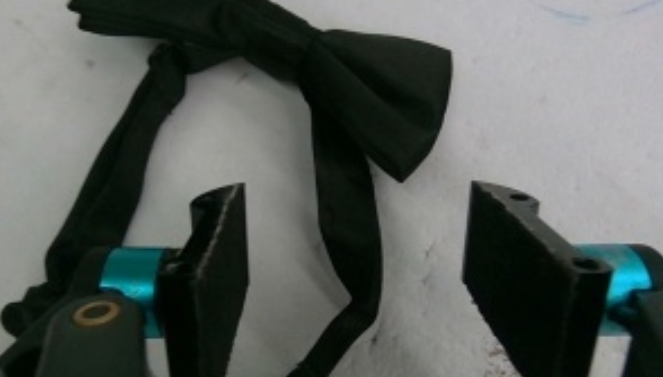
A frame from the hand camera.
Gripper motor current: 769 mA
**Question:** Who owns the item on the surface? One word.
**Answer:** Unknown

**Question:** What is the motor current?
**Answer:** The gripper motor current is 769 mA.

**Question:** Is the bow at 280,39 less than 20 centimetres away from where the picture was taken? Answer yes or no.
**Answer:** yes

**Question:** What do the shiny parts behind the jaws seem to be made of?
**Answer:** They seem to be made of metal.

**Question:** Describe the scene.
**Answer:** A black bow tie with its strap lies on a pale, slightly marked surface. Two dark gripper jaws with teal parts reach in from the left and right, and they are open.

